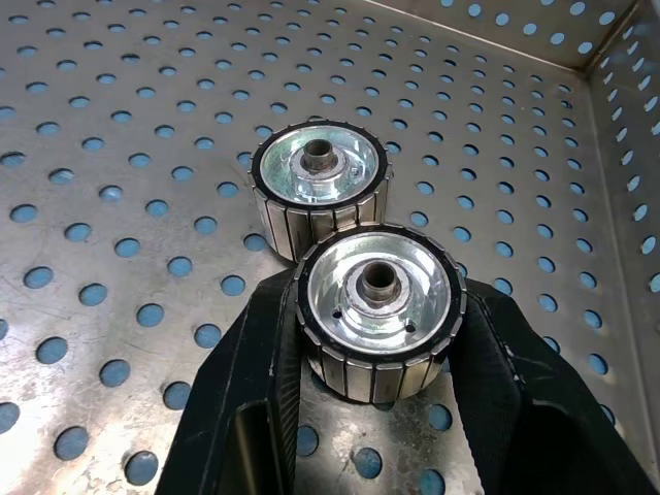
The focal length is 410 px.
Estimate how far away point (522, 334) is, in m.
0.070
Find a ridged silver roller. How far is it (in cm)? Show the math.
Position in the image: (322, 172)
Edges: (259, 209), (385, 150)
Apparent size = sqrt((385 - 259)^2 + (209 - 150)^2) = 139 px
Actual size ≈ 3.8 cm
Distance from the camera = focal length * actual size / apparent size = 410 * 3.8 / 139 = 11.2 cm
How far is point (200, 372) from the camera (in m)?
0.066
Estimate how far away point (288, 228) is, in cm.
10.7
